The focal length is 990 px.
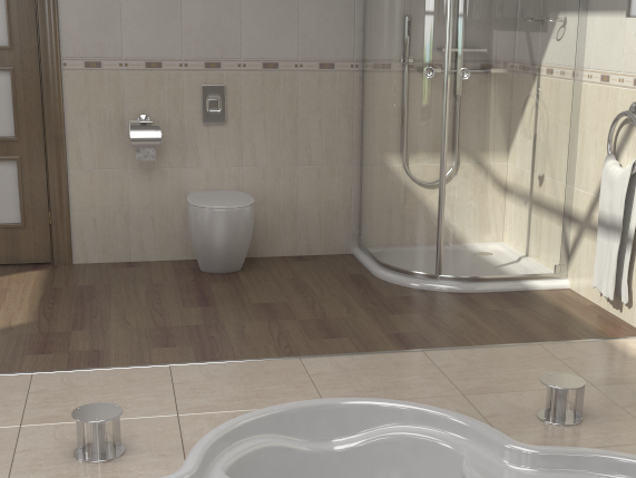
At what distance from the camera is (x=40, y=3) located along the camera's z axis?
498cm

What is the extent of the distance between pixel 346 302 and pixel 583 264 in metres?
1.16

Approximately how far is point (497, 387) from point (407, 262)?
1.47 metres

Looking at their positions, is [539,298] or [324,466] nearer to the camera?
[324,466]

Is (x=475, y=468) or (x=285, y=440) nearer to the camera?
(x=475, y=468)

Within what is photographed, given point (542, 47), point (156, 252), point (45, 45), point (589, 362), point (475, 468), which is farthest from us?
point (156, 252)

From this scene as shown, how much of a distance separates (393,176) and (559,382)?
193 centimetres

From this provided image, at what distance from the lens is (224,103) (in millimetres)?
5257

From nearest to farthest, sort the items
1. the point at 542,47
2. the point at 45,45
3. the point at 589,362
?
the point at 589,362 → the point at 542,47 → the point at 45,45

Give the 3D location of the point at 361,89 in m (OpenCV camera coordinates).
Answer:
(0.24, -0.81, 5.40)

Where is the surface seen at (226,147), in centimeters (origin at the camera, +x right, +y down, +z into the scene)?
(-49, -49, 532)

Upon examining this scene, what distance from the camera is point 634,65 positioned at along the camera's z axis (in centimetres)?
423

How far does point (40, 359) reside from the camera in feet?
12.5

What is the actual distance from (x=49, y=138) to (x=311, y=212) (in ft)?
4.70

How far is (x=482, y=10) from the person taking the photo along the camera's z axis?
455 centimetres

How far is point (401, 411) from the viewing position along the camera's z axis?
130 inches

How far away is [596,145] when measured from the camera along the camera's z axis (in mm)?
4579

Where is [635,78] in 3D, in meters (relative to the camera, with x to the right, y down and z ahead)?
(1.35, -0.68, 4.22)

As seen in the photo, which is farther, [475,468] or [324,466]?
[324,466]

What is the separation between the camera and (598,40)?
4541mm

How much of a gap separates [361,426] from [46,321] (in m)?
1.64

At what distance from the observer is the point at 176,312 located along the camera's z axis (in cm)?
443

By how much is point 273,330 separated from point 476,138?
1.36m
